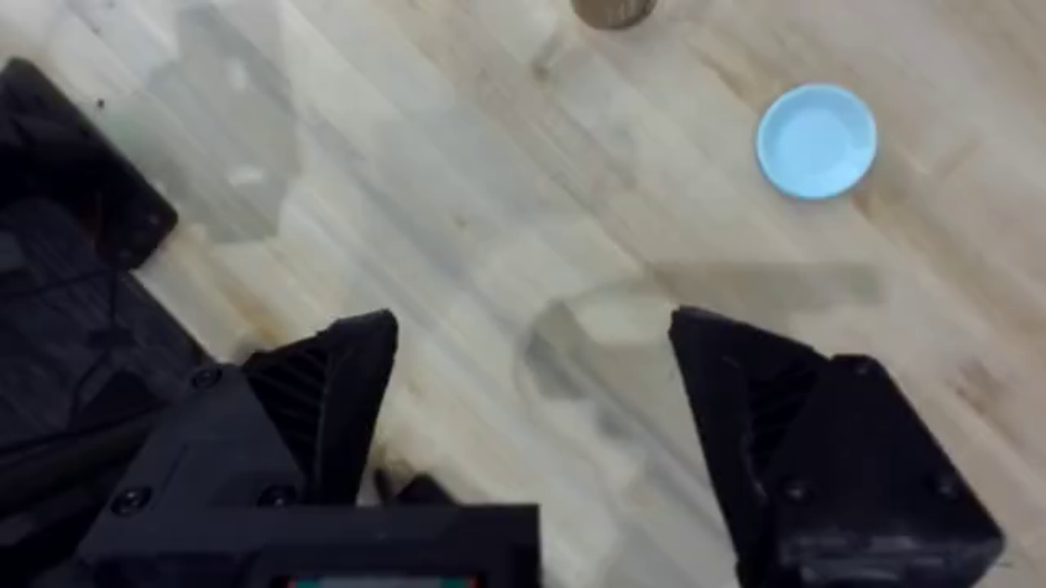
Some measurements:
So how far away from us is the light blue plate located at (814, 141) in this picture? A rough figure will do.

Depth: 42 cm.

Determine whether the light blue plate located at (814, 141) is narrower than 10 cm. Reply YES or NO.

YES.

